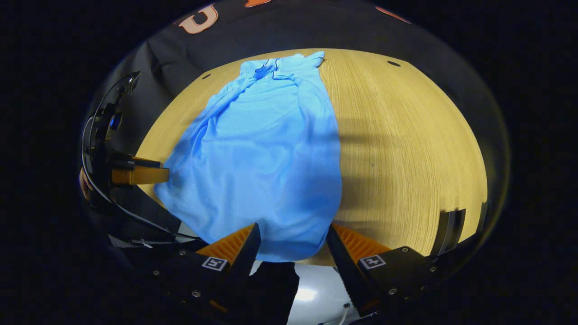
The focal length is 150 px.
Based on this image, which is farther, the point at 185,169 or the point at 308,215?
the point at 185,169

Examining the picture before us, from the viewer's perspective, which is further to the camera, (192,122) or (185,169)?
(192,122)

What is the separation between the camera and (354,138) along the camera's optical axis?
16.5cm

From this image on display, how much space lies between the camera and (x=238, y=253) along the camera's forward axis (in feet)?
0.27

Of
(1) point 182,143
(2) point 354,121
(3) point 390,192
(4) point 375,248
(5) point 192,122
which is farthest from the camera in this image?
(5) point 192,122

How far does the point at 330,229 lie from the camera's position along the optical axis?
0.12 m

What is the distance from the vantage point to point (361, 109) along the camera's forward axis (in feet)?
0.61

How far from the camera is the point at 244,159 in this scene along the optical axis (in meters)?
0.18

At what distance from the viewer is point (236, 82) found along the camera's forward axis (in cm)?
28.7

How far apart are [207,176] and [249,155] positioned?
2.76 inches

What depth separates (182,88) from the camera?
0.51 metres

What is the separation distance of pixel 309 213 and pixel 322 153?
74 mm

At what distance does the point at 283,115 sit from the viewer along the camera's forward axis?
0.682ft

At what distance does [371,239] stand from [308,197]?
0.247 feet

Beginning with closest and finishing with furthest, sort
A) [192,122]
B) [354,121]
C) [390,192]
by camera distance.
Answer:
[390,192]
[354,121]
[192,122]

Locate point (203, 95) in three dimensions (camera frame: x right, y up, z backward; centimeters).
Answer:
(-27.8, 25.9, -35.3)

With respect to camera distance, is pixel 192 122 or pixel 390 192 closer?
pixel 390 192

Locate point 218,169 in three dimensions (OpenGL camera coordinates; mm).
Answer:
(-97, -5, -180)

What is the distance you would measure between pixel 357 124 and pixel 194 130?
0.936ft

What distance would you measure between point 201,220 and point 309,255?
0.14 metres

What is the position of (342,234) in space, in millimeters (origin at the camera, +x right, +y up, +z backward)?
(45, -66, -106)

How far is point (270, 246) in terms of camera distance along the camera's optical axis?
127 millimetres

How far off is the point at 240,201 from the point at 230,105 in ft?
0.72
